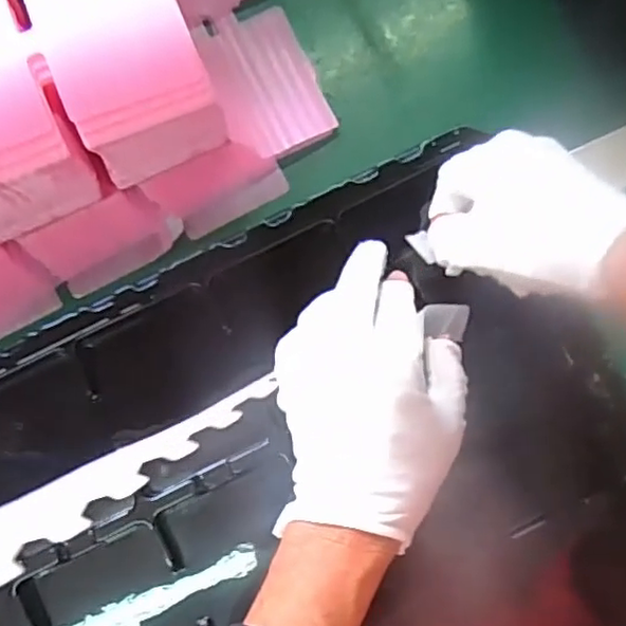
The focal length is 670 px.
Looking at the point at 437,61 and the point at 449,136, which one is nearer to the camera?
the point at 449,136

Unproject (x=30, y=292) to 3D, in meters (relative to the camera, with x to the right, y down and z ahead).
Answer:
(-0.179, -0.012, 0.432)

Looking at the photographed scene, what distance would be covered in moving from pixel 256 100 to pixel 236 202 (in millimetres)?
65

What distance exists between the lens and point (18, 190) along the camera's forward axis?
14.89 inches

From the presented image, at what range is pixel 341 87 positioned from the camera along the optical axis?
451mm

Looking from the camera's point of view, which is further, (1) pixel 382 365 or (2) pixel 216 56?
(2) pixel 216 56

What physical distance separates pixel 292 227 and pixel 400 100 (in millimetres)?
134

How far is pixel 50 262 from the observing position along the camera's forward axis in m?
0.432

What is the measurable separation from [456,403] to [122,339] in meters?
0.186

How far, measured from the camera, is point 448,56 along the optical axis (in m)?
0.458

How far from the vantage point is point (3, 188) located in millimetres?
373

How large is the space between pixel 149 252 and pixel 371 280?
0.163 meters

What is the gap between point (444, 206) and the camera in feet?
1.199

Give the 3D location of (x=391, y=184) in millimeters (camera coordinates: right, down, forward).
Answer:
(45, -71, 387)

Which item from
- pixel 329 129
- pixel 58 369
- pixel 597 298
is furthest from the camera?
pixel 329 129

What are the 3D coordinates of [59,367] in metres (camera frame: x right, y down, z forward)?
(-0.138, 0.030, 0.370)

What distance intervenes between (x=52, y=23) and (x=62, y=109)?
4.6 centimetres

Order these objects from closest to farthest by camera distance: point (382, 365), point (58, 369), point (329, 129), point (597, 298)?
point (597, 298) < point (382, 365) < point (58, 369) < point (329, 129)

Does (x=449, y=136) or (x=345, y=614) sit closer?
(x=345, y=614)

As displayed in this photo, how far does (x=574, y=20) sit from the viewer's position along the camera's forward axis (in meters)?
0.450

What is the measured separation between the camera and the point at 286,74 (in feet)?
1.469

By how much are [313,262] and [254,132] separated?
0.103m

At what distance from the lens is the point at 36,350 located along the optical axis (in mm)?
371
